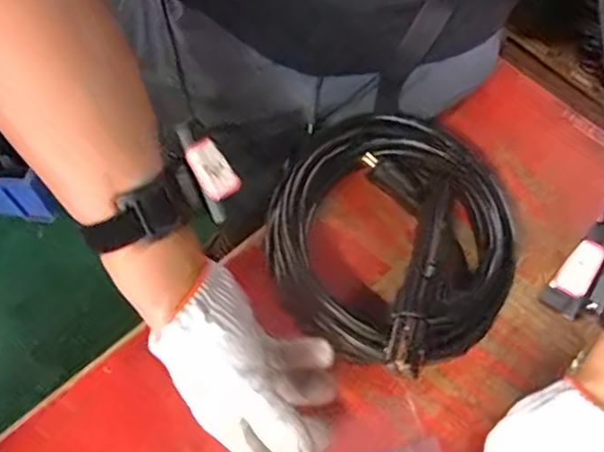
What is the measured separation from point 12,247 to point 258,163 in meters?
0.96

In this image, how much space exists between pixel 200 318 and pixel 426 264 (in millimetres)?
207

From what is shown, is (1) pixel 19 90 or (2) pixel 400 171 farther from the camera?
(2) pixel 400 171

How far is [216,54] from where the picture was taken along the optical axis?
0.61 metres

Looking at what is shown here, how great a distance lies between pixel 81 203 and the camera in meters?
0.38

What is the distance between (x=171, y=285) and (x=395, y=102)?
31.5cm

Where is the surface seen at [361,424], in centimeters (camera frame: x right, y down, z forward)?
(5.0, 16.4, 51.5)

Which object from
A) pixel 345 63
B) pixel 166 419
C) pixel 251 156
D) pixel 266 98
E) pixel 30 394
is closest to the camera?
pixel 166 419

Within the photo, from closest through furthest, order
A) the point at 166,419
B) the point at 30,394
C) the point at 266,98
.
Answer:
the point at 166,419, the point at 266,98, the point at 30,394

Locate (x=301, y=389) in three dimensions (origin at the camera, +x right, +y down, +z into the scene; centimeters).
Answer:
(-0.1, 12.8, 48.9)

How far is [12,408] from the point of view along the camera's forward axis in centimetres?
130.8

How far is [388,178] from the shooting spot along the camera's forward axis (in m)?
0.60

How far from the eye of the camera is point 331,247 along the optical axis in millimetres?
592

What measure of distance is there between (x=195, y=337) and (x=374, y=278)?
0.23 meters

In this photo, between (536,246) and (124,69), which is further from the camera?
(536,246)

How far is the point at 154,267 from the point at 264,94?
0.29 metres

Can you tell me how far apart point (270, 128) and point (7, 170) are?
1.11 m

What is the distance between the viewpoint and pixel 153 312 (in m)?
0.41

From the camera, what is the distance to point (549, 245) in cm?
59.7

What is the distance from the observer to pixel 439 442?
51.4 centimetres

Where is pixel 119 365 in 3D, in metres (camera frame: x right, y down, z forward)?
(-0.155, 0.119, 0.539)

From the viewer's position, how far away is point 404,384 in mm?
530
